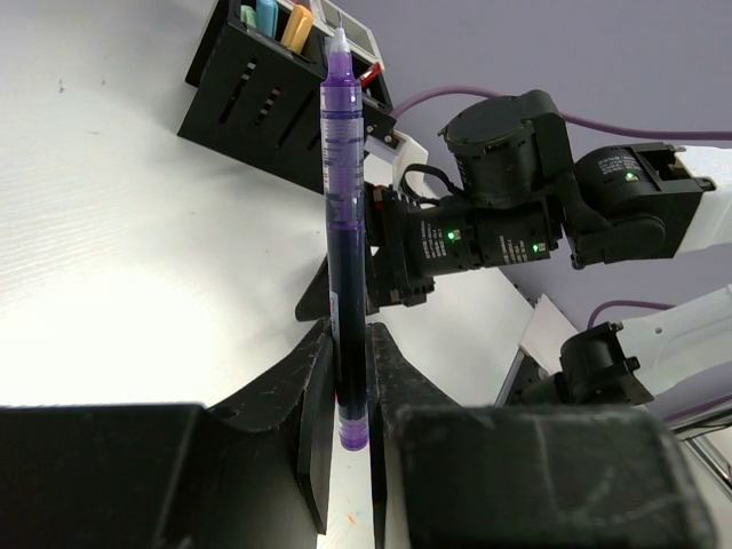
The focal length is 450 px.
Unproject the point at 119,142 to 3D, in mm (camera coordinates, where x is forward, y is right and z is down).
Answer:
(395, -223, -124)

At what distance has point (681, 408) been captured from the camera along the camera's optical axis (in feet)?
2.351

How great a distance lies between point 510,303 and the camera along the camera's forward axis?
0.691 metres

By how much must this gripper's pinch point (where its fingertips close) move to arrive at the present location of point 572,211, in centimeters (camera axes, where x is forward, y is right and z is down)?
(15.0, 14.2, -6.3)

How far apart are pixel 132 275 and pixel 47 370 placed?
0.296ft

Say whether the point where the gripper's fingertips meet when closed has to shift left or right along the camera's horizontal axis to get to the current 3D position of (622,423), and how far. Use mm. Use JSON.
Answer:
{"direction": "right", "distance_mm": 25}

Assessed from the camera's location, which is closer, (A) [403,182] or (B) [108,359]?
(B) [108,359]

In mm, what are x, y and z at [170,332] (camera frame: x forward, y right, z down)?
(326, -145, 37)

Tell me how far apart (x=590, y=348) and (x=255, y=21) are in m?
0.472

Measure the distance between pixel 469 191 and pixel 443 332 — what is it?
10.15 inches

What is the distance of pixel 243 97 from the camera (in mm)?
425

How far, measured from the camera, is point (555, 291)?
77.2 cm

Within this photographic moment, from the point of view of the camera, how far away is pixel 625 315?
73.1 centimetres

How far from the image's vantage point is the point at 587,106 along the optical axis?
645 millimetres

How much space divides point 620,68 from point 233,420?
2.375 ft

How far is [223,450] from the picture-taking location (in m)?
0.046

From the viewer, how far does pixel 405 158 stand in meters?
0.368

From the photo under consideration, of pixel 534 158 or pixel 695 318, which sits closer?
pixel 534 158

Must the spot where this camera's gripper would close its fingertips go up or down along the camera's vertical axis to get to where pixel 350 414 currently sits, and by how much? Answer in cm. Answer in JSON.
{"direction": "down", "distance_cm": 2.4}

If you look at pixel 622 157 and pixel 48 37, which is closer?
pixel 622 157

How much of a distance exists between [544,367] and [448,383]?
21.6cm

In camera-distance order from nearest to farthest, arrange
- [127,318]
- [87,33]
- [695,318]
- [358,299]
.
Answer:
[358,299] → [127,318] → [695,318] → [87,33]

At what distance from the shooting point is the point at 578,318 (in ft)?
2.532

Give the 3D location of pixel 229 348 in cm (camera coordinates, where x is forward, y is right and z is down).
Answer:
(34.8, -10.9, 5.2)

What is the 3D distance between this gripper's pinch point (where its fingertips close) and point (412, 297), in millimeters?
215

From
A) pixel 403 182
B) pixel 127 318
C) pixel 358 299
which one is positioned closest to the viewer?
pixel 358 299

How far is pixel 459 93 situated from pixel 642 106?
26.2 cm
